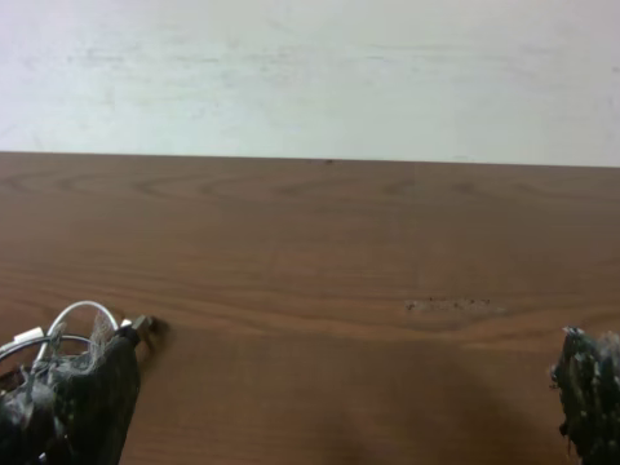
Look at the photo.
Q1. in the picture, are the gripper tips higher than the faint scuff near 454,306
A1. no

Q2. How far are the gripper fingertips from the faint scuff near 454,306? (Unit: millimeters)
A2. 276

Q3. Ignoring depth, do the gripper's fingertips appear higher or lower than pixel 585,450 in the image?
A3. higher

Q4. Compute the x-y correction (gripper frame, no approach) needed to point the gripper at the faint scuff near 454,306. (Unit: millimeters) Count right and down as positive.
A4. (95, 133)

